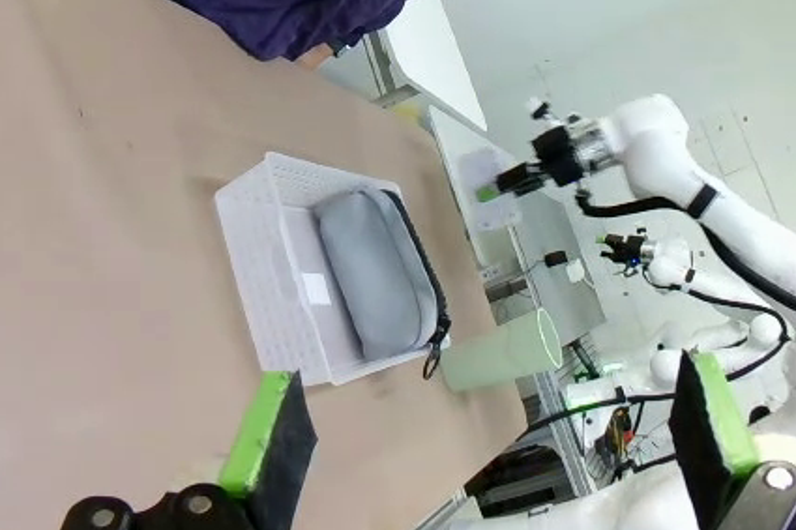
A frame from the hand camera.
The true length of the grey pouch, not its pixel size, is 7 in.
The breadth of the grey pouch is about 4 in.
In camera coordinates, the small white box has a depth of 22 in.
